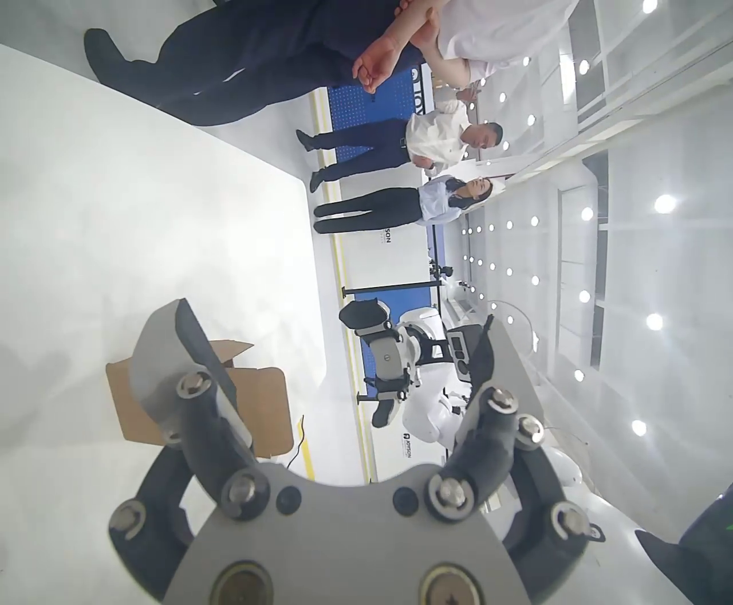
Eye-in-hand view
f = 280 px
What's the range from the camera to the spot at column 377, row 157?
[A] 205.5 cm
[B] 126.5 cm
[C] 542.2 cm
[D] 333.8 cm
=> A
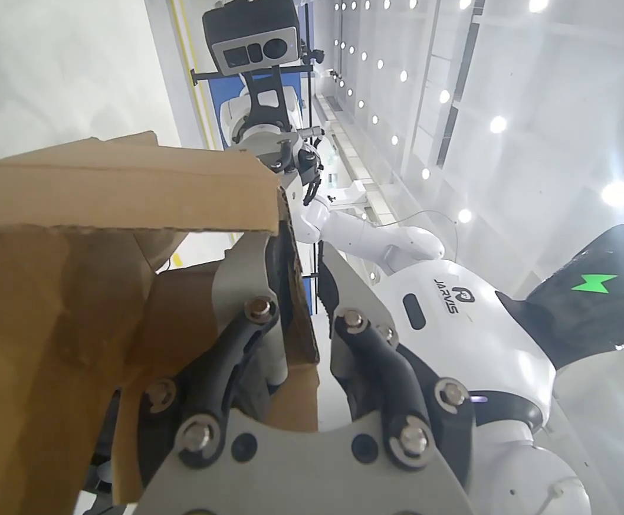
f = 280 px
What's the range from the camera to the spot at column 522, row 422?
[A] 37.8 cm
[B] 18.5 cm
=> A
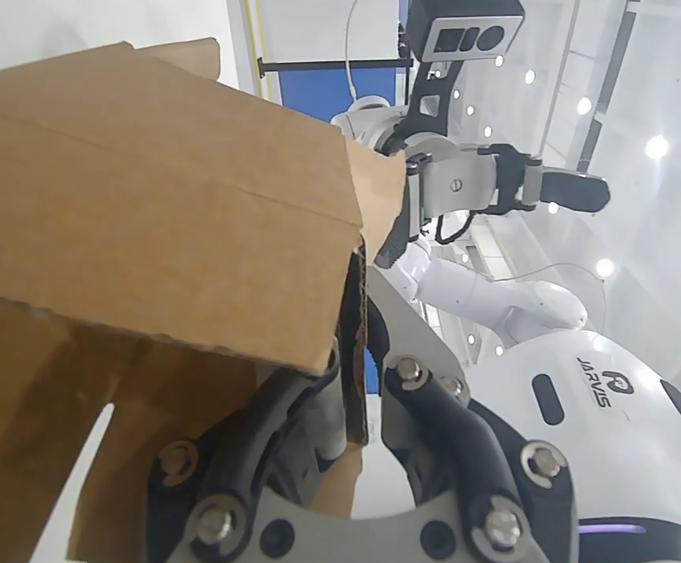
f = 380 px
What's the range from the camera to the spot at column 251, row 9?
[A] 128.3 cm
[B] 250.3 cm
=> B
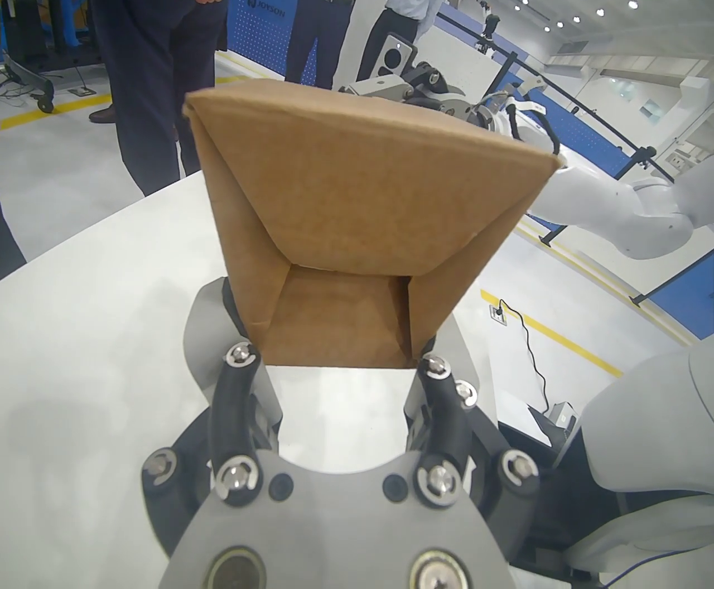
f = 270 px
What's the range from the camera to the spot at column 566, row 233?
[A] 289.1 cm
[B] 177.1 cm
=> A
